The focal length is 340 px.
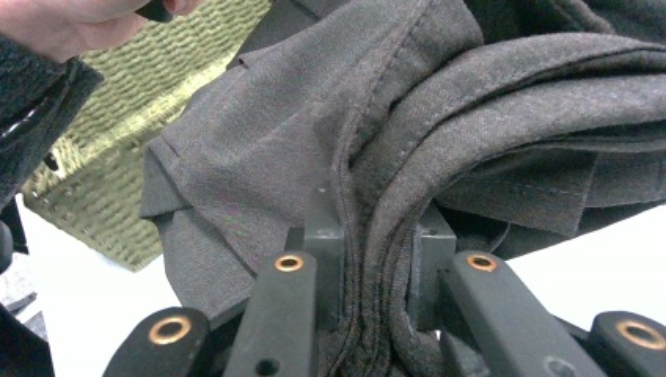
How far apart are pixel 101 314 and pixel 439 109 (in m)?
0.364

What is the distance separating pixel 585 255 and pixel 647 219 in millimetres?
59

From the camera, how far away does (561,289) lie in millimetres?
245

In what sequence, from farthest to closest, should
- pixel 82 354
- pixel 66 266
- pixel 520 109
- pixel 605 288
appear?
pixel 66 266, pixel 82 354, pixel 605 288, pixel 520 109

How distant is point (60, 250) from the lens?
374 mm

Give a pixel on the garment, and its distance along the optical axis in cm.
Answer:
(377, 259), 7.6 cm

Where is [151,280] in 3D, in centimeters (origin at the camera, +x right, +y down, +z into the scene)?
(-17.2, 8.8, 32.4)

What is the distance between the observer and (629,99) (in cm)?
6.8

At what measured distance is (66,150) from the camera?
0.405 m

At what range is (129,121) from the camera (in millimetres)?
486

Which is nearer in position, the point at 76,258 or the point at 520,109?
the point at 520,109

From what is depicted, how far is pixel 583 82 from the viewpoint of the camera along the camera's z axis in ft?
0.232

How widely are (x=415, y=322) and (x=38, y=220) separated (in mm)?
501

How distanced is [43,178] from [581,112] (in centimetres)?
37.2

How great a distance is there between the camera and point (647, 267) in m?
0.243

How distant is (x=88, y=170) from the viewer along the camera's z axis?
258 mm

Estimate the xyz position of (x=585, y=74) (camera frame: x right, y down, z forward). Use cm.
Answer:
(5.4, -2.4, 7.2)

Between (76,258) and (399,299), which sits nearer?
(399,299)
